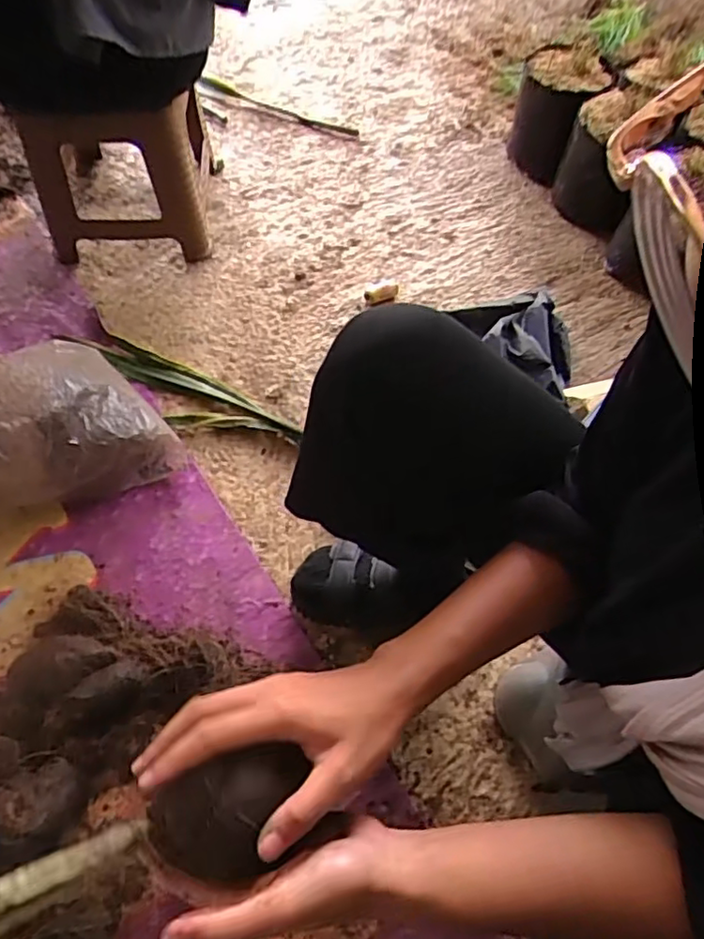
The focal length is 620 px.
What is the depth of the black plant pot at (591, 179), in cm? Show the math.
Edge pixels: (630, 87), (581, 229)
Physical size ≈ 26.3 cm
Size in pixels = √((630 − 581)² + (229 − 87)²) = 150 px
Distance = focal length × physical size / size in pixels = 620 × 26.3 / 150 = 108.7 cm
